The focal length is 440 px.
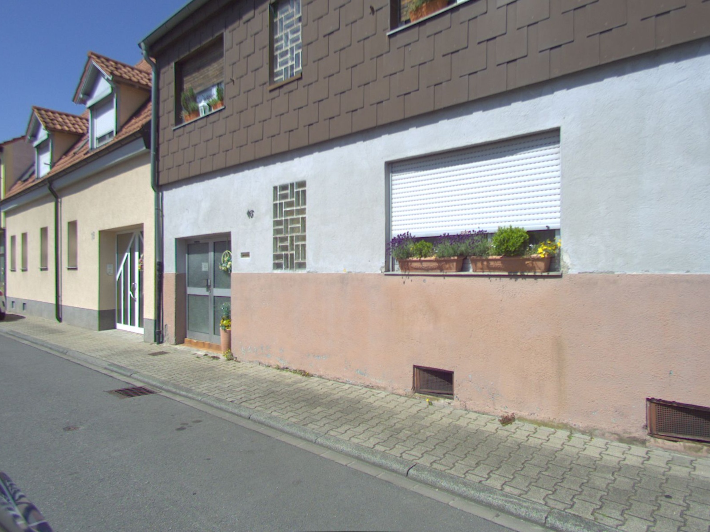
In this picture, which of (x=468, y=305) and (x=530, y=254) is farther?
(x=468, y=305)

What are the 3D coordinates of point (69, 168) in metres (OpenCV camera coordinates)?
(-7.56, -2.51, 11.65)

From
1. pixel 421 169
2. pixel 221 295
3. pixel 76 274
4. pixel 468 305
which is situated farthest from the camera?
pixel 76 274

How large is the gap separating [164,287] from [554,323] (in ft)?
24.4

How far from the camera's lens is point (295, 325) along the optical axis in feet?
20.5

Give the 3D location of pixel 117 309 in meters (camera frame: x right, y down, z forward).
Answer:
(-6.15, 1.09, 11.42)

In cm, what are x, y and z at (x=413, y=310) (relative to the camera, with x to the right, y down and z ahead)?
(66, 49, 498)

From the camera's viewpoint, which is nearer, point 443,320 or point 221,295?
point 443,320

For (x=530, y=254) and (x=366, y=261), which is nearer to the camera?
(x=530, y=254)

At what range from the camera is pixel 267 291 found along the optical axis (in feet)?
22.0

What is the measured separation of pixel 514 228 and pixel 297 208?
340cm

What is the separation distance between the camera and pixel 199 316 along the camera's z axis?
8999 millimetres

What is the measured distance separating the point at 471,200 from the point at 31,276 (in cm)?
1619

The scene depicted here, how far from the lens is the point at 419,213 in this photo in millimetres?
5113

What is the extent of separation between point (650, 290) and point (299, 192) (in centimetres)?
445

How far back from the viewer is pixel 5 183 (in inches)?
702

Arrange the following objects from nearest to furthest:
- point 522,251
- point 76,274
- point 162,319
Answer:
point 522,251
point 162,319
point 76,274

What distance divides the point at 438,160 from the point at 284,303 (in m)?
2.98

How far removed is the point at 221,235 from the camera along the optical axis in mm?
7909

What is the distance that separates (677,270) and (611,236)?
0.53m

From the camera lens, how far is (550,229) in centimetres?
431

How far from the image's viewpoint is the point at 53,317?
13416mm

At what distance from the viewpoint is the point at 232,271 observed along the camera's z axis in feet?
24.0
